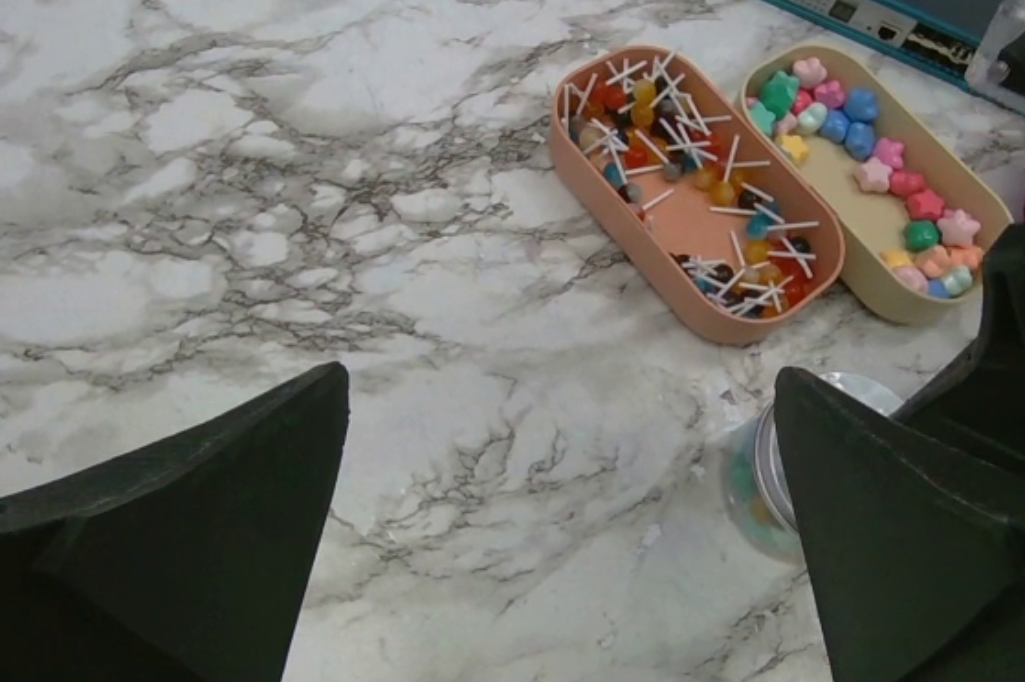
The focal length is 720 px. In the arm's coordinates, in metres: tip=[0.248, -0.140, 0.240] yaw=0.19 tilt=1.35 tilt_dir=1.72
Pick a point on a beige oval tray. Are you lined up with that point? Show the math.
Beige oval tray: pixel (873, 219)
Spot straight below the gripper: (500, 540)
Error right in the picture ≈ 0.227 m
Error up in the picture ≈ 0.201 m
Picture right, in the arm's axes = (cos(yaw), sin(yaw)) = (cos(0.19), sin(0.19)) = (0.982, 0.189)
Picture up, in the arm's axes = (-sin(yaw), cos(yaw)) = (-0.189, 0.982)
Move = error right × picture right + error up × picture up = 0.227 × (0.982, 0.189) + 0.201 × (-0.189, 0.982) = (0.185, 0.240) m
Target = tip + move = (0.248, -0.140) + (0.185, 0.240) = (0.433, 0.100) m
Length of the move = √(0.185² + 0.240²) = 0.303 m
Lined up (within 0.02 m)? 0.303 ≥ 0.02, so no
